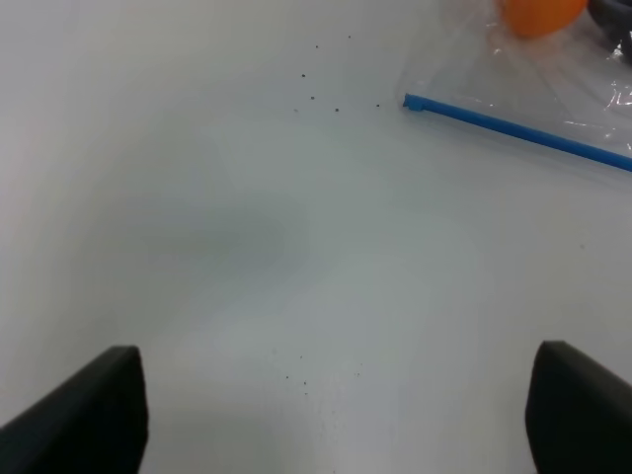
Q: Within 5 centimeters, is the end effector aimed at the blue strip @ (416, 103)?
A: Nope.
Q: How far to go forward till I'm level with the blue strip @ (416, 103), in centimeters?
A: Around 37.8 centimeters.
